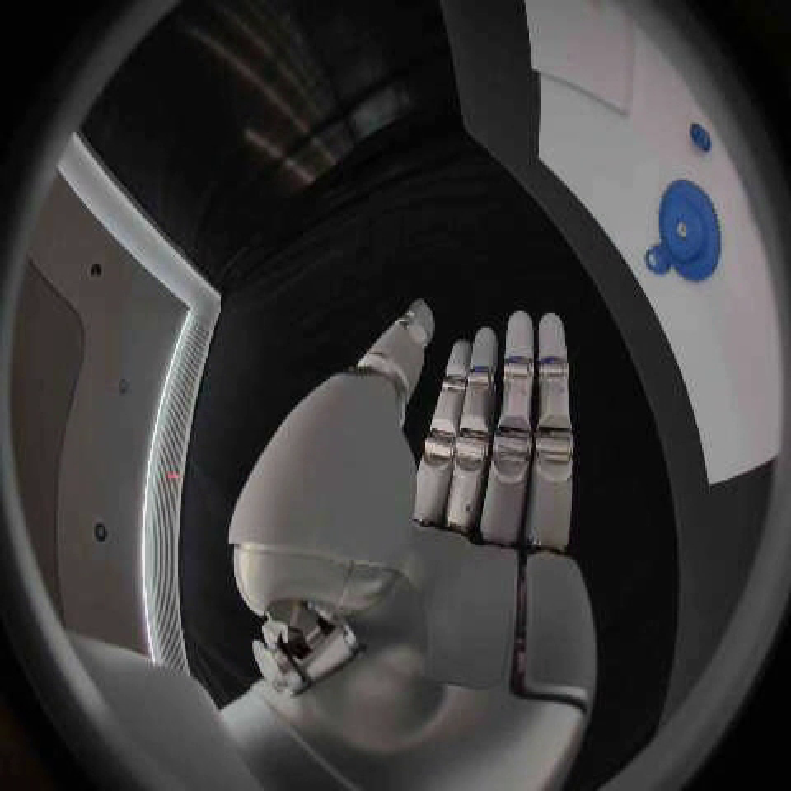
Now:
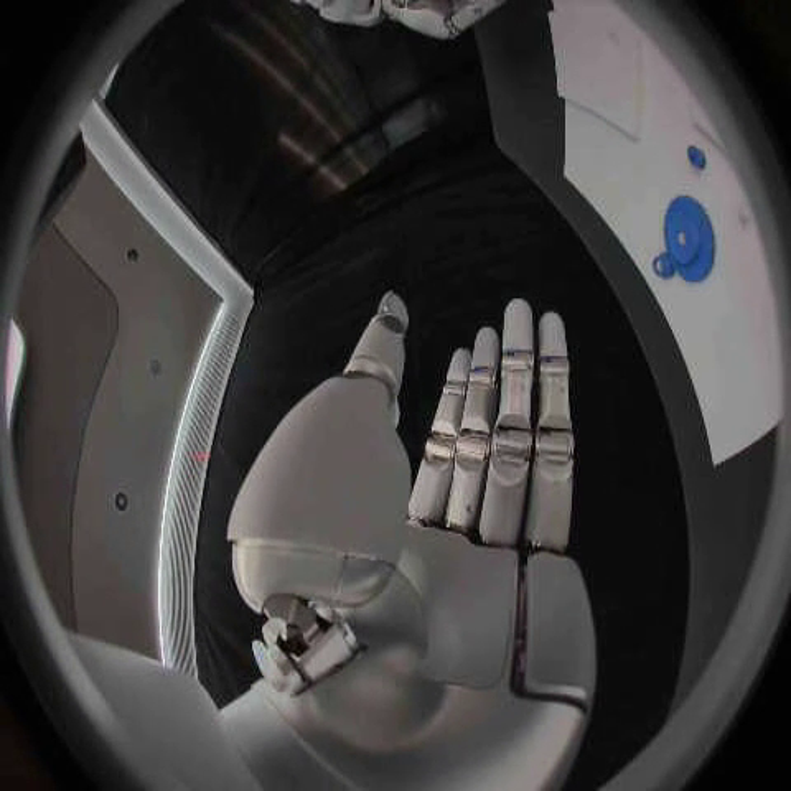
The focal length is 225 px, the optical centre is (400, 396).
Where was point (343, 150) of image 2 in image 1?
[310, 142]
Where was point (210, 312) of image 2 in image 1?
[176, 322]
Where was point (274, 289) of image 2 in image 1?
[241, 292]
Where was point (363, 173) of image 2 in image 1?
[331, 165]
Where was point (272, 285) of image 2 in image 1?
[239, 289]
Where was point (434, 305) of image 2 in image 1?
[405, 301]
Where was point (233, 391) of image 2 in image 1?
[204, 403]
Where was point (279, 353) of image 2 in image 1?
[248, 360]
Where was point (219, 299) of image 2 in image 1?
[186, 307]
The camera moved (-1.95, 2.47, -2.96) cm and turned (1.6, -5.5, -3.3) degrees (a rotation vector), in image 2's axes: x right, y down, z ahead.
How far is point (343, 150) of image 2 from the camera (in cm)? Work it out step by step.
Match in image 1: (310, 142)
Lens distortion: too large to triangulate
Estimated depth ≈ 82.5 cm
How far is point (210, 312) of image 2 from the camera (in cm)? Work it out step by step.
Match in image 1: (176, 322)
Lens distortion: too large to triangulate
Estimated depth ≈ 109.8 cm
